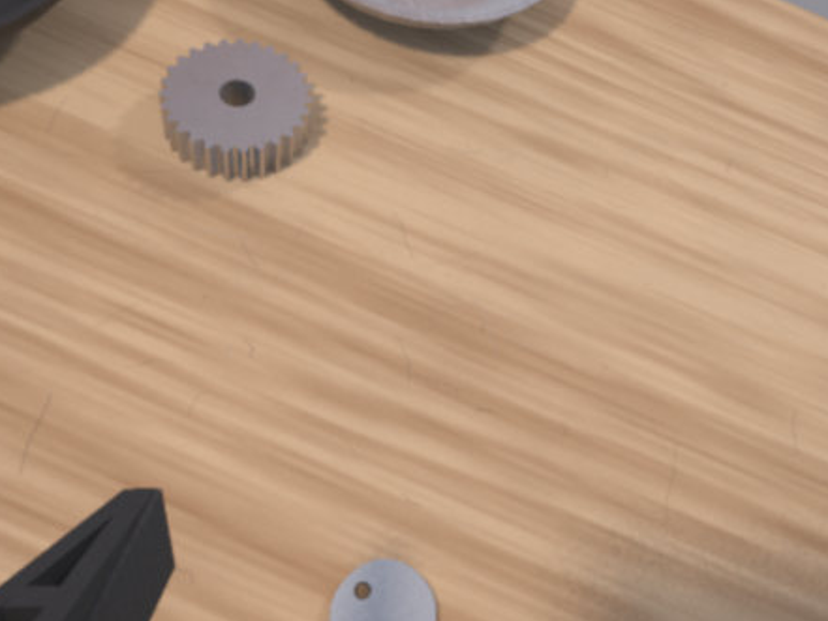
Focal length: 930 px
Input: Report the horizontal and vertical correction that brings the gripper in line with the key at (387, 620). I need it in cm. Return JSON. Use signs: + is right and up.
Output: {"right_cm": -3.7, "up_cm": -7.9}
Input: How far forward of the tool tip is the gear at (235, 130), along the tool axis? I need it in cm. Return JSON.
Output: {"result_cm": 15.1}
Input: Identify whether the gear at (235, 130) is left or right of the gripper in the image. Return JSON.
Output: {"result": "left"}
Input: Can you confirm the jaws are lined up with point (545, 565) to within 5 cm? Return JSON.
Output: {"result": false}
